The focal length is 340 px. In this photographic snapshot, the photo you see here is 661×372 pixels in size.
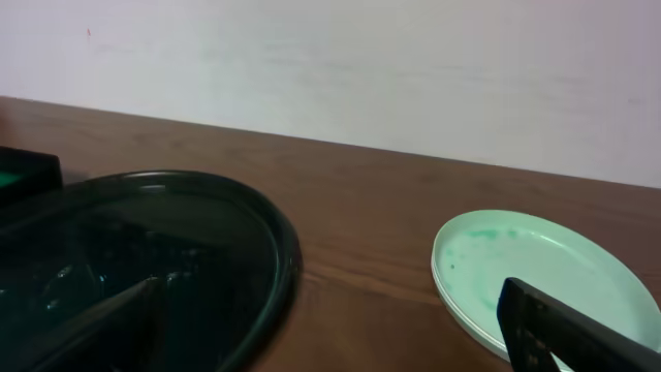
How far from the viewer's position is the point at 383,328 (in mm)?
283

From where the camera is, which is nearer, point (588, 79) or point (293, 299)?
point (293, 299)

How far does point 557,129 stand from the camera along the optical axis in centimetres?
51.0

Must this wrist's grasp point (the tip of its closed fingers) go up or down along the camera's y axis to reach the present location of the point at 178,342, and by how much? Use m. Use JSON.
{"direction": "down", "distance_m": 0.088}

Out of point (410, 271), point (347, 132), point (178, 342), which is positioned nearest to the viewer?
point (178, 342)

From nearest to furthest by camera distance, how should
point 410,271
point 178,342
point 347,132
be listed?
point 178,342 → point 410,271 → point 347,132

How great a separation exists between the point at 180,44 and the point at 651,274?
765 mm

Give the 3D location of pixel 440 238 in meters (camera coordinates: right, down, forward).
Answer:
(0.119, 0.057, 0.353)

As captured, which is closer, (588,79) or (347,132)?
(588,79)

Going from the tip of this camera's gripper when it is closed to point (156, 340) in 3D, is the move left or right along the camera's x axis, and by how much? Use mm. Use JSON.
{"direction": "left", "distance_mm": 47}

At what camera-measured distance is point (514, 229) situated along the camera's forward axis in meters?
0.379

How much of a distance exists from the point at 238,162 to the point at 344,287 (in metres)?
0.306

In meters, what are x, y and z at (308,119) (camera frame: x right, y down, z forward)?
(-0.036, -0.121, 0.622)

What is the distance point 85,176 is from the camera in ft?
1.610

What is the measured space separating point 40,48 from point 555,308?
1000 millimetres

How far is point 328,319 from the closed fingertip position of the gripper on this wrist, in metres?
0.211

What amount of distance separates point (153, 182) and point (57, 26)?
51.6 cm

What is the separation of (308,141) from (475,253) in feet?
1.226

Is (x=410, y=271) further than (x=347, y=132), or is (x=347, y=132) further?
(x=347, y=132)

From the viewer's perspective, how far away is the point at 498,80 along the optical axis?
1.643 feet

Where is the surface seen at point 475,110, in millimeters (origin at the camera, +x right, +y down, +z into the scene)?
(235, -118, 530)

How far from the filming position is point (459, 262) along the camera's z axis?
1.112ft

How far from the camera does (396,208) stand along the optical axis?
0.445m

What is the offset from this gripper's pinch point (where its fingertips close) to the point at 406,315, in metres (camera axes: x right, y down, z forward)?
(0.070, 0.081, 0.201)

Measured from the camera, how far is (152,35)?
63.2cm

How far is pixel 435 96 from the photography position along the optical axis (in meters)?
0.537

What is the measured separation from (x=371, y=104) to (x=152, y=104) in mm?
472
